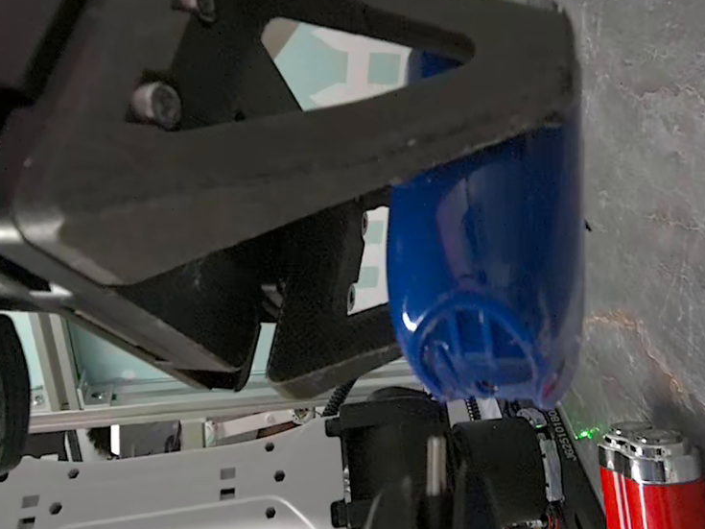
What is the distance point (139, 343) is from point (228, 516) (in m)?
0.281

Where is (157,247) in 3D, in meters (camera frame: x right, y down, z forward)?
(-0.028, -0.003, 0.100)

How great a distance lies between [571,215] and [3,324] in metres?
0.123

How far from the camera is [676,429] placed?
0.310m

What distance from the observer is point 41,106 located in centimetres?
10.3

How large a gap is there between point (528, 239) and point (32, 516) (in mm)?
374

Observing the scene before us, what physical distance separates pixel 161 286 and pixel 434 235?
0.053m

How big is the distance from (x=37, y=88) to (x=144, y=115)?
0.020m

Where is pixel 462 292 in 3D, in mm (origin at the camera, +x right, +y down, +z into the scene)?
(17, 3, 99)

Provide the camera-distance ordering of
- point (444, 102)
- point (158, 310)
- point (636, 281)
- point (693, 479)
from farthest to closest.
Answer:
point (636, 281)
point (693, 479)
point (158, 310)
point (444, 102)

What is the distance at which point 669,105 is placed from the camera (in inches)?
11.68

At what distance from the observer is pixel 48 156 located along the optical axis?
0.313ft

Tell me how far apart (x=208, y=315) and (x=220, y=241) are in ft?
0.128

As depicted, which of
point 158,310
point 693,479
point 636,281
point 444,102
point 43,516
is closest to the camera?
point 444,102

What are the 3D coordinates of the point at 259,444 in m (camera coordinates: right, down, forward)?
(-0.053, 0.096, 0.410)

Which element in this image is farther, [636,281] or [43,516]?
[43,516]

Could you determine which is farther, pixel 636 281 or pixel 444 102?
pixel 636 281

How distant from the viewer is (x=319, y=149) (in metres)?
0.094

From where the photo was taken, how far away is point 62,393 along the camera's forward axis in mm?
768

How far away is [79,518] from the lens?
389mm

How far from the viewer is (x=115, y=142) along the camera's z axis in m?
0.095

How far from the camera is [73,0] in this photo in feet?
0.361

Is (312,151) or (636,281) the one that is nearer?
(312,151)
